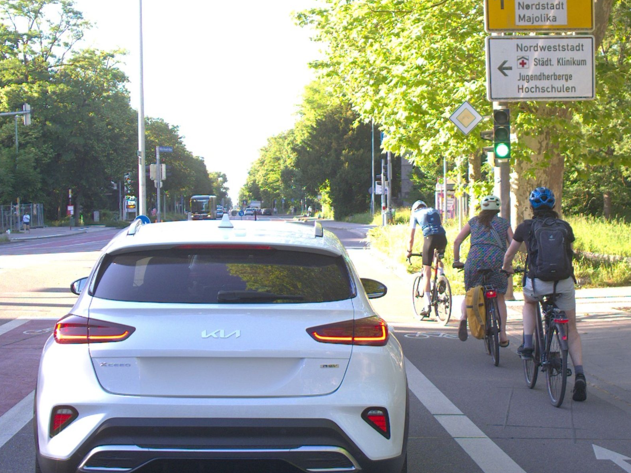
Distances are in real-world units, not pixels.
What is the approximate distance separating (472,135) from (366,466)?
57.0 feet

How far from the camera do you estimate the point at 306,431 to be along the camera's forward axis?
610cm

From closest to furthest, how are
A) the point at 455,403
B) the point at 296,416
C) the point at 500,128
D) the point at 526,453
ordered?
the point at 296,416 < the point at 526,453 < the point at 455,403 < the point at 500,128

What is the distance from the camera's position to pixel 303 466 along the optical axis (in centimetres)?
597

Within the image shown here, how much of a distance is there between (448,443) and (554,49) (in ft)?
45.9

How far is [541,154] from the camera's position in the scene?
25.2m

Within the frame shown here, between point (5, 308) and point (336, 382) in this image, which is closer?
point (336, 382)

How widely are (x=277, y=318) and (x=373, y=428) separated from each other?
0.64m

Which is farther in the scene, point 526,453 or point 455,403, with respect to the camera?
point 455,403

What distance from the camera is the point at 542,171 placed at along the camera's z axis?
966 inches

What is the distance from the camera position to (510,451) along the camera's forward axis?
29.8ft

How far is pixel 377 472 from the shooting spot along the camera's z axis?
6202 millimetres

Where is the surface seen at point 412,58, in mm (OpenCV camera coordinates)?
(1944, -3527, 27226)

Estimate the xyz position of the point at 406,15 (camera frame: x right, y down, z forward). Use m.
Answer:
(1.84, -4.46, 27.69)

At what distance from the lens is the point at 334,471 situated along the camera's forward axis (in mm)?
6047

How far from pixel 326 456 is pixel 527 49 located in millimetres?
16919

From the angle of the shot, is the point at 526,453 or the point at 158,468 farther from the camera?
the point at 526,453

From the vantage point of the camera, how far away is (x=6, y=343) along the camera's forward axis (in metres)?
15.6

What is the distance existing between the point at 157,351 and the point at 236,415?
0.45 metres

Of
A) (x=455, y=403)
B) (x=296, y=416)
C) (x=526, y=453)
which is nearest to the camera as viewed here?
(x=296, y=416)

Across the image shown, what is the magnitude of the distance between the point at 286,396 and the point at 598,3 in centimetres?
1753

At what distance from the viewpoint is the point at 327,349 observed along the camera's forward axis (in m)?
6.15

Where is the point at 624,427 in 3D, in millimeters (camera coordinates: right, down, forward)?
(2260, 1390, 10011)
